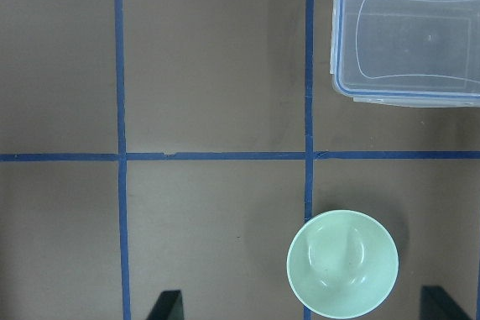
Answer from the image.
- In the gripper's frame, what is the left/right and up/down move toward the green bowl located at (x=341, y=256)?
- 8.3 cm to the right and 11.6 cm down
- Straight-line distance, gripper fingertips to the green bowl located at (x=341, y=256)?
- roughly 38.0 cm
